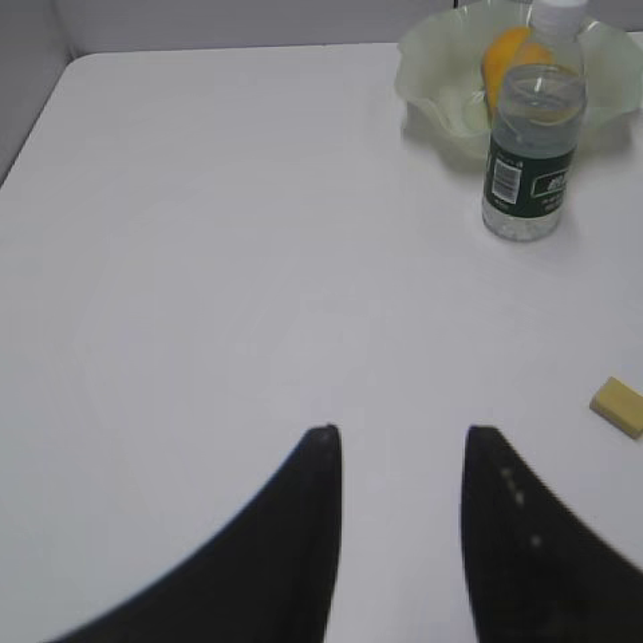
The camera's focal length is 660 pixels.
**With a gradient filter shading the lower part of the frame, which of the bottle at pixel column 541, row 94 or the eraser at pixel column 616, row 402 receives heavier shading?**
the eraser

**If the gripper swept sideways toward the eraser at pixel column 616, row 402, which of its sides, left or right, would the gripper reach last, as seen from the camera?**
right

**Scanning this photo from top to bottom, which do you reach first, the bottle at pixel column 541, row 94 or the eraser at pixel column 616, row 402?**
the bottle

